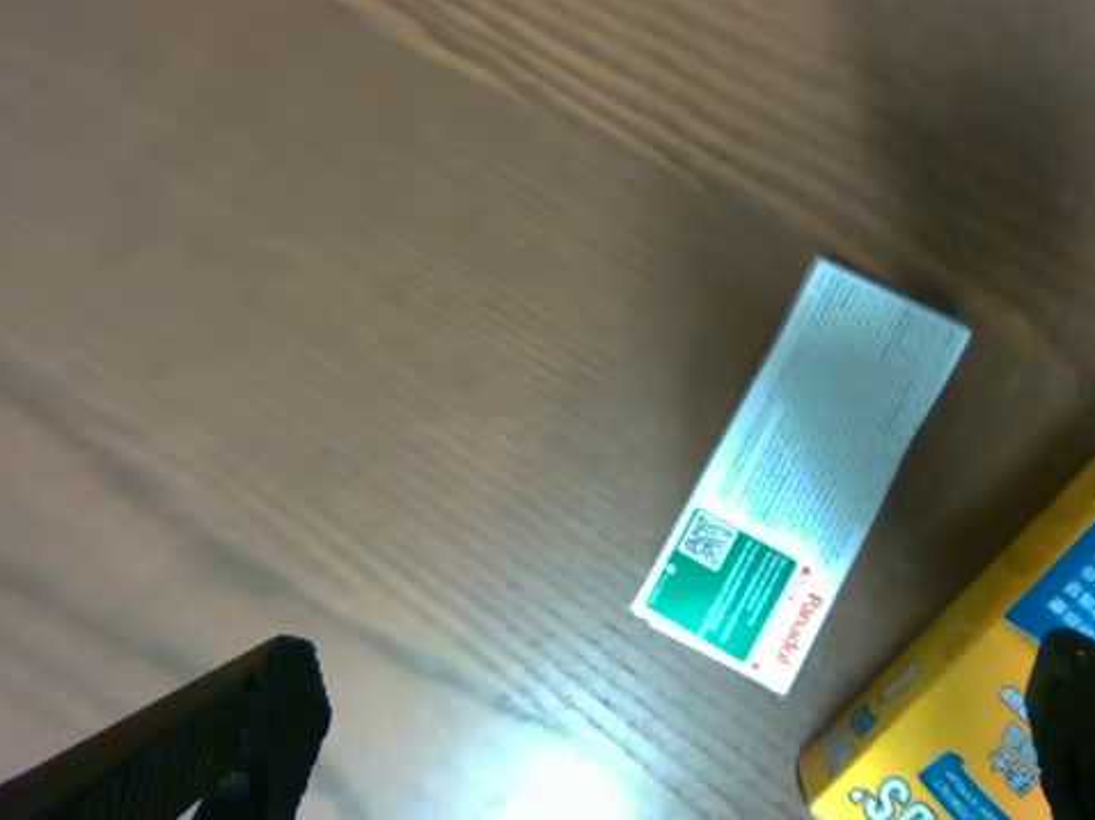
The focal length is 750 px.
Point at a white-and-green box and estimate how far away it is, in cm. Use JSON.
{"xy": [768, 537], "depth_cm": 21.7}
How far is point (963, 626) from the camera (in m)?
0.207
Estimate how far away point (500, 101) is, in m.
0.269
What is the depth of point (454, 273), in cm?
26.3
